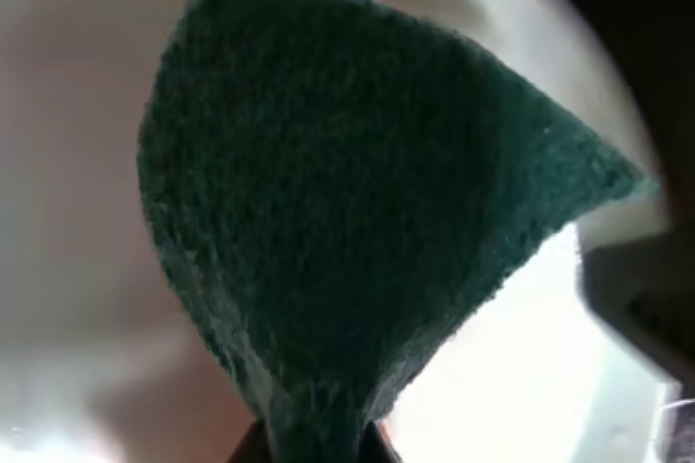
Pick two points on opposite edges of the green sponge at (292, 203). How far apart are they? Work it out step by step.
True size ~ 5.2 cm
Endpoints: (156, 82), (445, 339)
Size in pixels = sqrt((445 - 156)**2 + (339 - 82)**2) = 387 px
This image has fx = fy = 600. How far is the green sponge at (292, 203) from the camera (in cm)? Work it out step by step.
Depth = focal length * true size / size in pixels = 600 * 5.2 / 387 = 8.1 cm
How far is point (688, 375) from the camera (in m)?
0.117
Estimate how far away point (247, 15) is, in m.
0.078
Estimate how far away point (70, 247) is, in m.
0.108
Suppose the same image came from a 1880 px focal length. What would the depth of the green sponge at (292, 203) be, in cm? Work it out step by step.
Depth = focal length * true size / size in pixels = 1880 * 5.2 / 387 = 25.3 cm
